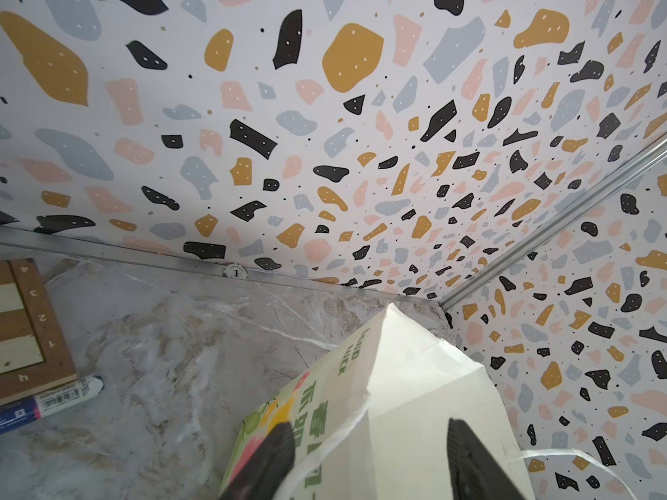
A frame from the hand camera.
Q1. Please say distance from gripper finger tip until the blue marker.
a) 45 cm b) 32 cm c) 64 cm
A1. b) 32 cm

